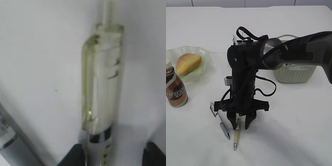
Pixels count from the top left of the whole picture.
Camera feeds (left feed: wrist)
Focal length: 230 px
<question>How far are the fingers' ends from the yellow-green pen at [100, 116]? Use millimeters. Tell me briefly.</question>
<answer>The separation between the fingertips and the yellow-green pen at [100, 116] measures 32 millimeters.</answer>
